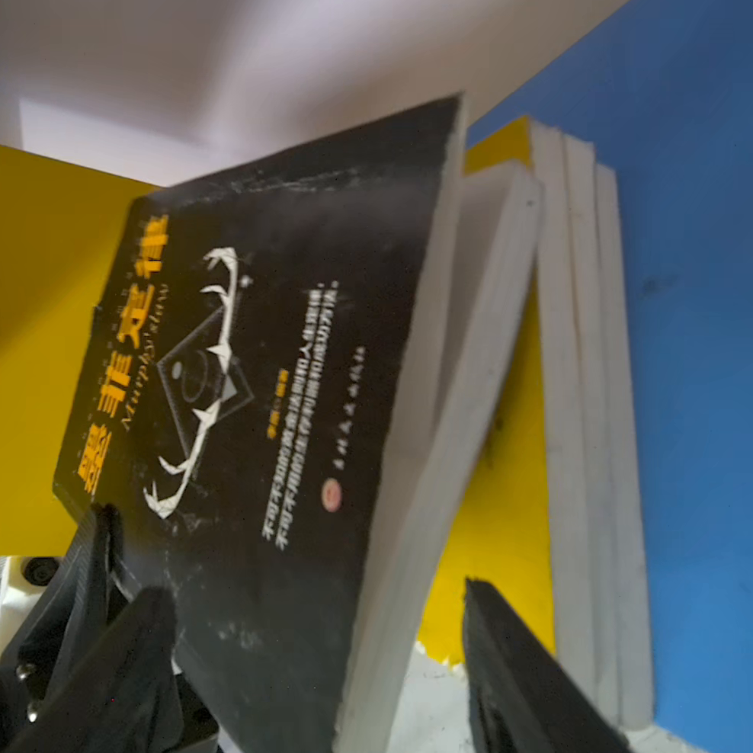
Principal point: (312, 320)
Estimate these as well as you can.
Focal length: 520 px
Describe the black book's position with the gripper's fingertips as the reference point: three values x, y, z in centimetres, camera axes x right, y down, z forward.
(0.2, -5.3, 4.1)
